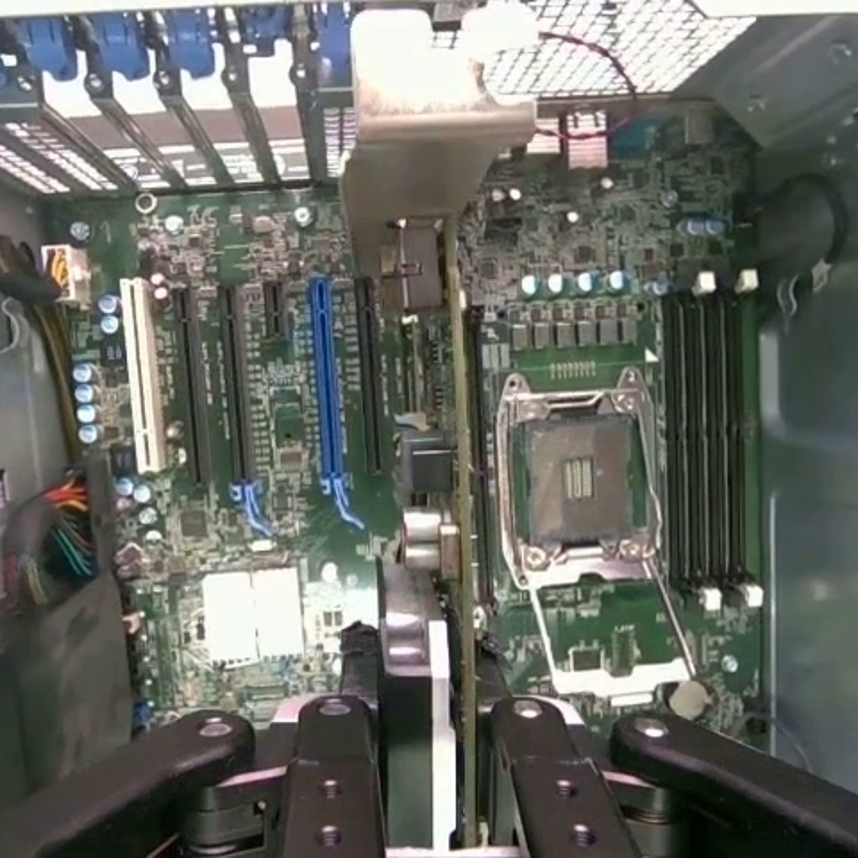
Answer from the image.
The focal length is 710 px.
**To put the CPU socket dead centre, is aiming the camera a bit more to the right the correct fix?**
yes

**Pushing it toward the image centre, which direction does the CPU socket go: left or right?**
left

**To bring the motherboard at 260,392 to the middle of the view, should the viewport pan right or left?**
left

